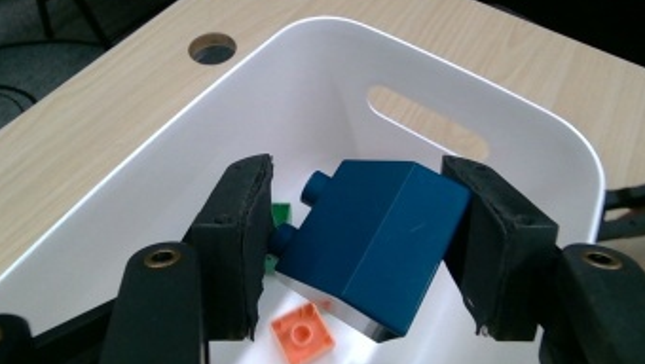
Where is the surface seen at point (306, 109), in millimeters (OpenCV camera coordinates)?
(-11, -48, 269)

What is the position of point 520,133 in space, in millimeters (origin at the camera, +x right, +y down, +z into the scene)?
(107, -26, 222)

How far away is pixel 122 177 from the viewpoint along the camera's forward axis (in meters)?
0.180

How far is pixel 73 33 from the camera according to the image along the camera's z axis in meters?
1.346

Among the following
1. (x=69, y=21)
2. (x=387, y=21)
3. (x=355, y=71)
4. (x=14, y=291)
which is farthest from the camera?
(x=69, y=21)

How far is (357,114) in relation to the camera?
0.928 feet

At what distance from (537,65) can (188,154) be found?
0.397m

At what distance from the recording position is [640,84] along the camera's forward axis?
1.420ft

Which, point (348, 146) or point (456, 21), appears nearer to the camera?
point (348, 146)

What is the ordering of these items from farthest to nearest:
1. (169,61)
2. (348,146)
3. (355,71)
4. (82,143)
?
1. (169,61)
2. (82,143)
3. (348,146)
4. (355,71)

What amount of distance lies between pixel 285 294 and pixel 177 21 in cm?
33.0

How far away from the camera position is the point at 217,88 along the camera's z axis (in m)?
0.205

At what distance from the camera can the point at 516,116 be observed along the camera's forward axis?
0.705 feet

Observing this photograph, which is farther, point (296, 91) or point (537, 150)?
point (296, 91)

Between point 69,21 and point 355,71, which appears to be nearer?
point 355,71

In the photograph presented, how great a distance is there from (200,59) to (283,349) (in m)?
0.304

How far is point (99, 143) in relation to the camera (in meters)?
0.361

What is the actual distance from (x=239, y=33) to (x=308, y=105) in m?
0.223

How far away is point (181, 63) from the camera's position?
1.364 ft

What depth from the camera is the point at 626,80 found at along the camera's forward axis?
434 mm

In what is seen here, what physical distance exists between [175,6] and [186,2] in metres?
0.014

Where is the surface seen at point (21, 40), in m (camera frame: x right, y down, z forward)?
(-0.981, -0.461, 1.318)

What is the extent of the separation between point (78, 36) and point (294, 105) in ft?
4.600
